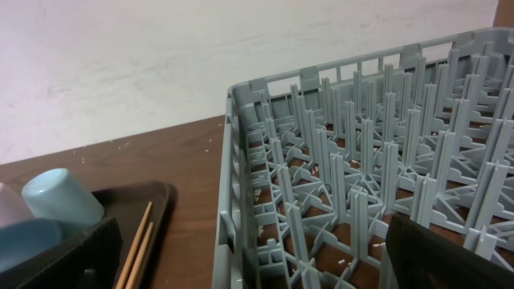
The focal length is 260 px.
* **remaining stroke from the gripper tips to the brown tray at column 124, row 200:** 26.0cm.
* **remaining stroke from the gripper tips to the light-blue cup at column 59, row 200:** 20.0cm.
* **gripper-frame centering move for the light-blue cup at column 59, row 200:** Left by 25.4cm, down by 13.5cm.
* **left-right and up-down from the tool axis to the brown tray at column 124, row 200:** Left by 20.7cm, down by 17.9cm.
